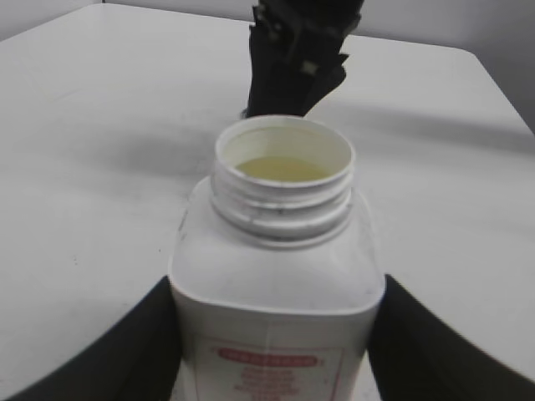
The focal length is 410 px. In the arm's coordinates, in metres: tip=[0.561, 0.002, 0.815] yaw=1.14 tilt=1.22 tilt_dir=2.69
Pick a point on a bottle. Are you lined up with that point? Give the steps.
Bottle: at (276, 276)
Spot straight below the gripper: (276, 308)
Offset right in the picture ≈ -0.002 m
Offset up in the picture ≈ -0.008 m (measured parallel to the ground, though from here the point appears above the landing spot)
Picture right, in the arm's axes = (cos(yaw), sin(yaw)) = (cos(1.14), sin(1.14)) = (0.418, 0.909)
Picture up, in the arm's axes = (-sin(yaw), cos(yaw)) = (-0.909, 0.418)
Move = offset right × picture right + offset up × picture up = -0.002 × (0.418, 0.909) + (-0.008) × (-0.909, 0.418) = (0.006, -0.005) m
Goal = tip + move = (0.561, 0.002) + (0.006, -0.005) = (0.567, -0.003) m
Length of the move = √(0.006² + (-0.005)²) = 0.008 m
Lined up (within 0.02 m)? 0.008 < 0.02, so yes
